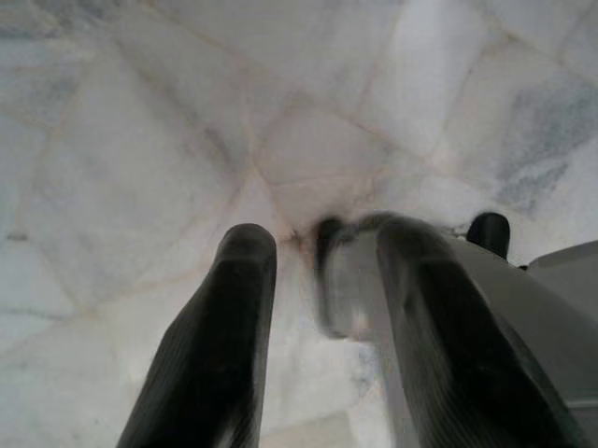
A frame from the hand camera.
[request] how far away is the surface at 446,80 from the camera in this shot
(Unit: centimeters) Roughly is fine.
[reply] 64 centimeters
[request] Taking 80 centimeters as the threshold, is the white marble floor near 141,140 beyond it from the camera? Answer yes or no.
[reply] No
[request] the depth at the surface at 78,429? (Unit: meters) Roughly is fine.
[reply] 0.65 meters
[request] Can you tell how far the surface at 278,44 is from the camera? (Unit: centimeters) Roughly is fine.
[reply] 62 centimeters
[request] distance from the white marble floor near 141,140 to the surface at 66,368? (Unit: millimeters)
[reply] 406 millimeters
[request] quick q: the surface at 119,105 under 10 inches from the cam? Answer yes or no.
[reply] No
